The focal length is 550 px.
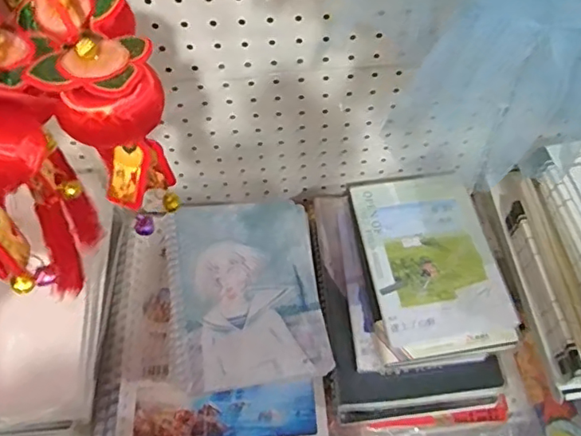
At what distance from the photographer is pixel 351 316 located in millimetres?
605

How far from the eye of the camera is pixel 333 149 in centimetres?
63.8

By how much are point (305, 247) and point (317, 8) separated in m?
0.265

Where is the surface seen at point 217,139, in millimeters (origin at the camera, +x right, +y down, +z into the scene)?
(-80, -87, 612)

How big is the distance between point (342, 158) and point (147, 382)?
328mm

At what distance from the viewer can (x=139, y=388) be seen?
585 mm

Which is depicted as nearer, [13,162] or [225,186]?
[13,162]

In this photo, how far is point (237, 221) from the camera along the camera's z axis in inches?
24.07

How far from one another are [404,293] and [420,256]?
48 mm

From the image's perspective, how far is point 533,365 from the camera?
80.9 cm

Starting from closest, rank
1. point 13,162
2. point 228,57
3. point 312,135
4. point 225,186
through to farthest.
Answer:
point 13,162 → point 228,57 → point 312,135 → point 225,186

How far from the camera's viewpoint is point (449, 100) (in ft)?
1.903

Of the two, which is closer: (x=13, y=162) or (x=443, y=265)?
(x=13, y=162)

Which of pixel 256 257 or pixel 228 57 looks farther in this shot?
pixel 256 257

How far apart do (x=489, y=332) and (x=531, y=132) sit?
9.47 inches

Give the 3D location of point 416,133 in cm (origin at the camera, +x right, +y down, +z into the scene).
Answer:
(14.7, -9.9, 62.5)

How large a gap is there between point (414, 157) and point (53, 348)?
1.446ft

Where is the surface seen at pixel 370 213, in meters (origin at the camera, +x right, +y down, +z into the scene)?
(0.095, -0.006, 0.634)

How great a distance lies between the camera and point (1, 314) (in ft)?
1.832

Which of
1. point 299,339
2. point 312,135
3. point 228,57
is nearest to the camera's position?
point 228,57

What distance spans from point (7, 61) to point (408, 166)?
0.494m

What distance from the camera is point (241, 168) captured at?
2.175ft

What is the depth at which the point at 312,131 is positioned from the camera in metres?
0.609
